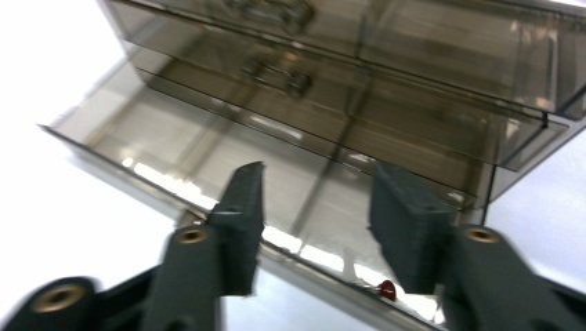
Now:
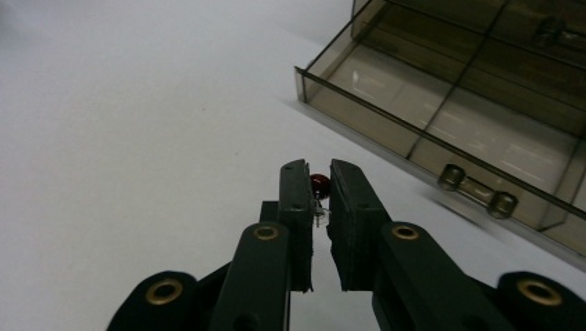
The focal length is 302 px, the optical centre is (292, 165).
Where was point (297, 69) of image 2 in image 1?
[42, 126]
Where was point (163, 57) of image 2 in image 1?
out of view
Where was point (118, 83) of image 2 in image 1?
out of view
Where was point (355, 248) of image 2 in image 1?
on the gripper
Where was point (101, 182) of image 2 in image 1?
out of view
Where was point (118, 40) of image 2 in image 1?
out of view
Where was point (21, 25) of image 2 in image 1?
out of view
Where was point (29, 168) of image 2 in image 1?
out of view
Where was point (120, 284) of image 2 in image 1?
out of view
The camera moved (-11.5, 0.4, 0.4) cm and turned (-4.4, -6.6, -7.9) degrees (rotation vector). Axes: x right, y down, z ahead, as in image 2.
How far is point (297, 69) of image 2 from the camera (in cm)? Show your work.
Match in image 1: (42, 126)
Lens distortion: small
Without the rotation = (42, 126) rotated by (4.4, 6.6, 7.9) degrees = (101, 77)
Parallax in x = 101 - 297 = -196 px
Pixels from centre = 101 - 292 = -191 px
Depth = (focal length * move right - pixels from centre * move ahead) / parallax = (302 * (-11.5) - (-191) * 0.4) / (-196) = (-3473 - (-76.4)) / (-196) = -3396.6 / (-196) = 17.3 cm
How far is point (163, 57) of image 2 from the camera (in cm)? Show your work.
Match in image 1: out of view, so can't triangulate
Depth ≈ 23.0 cm
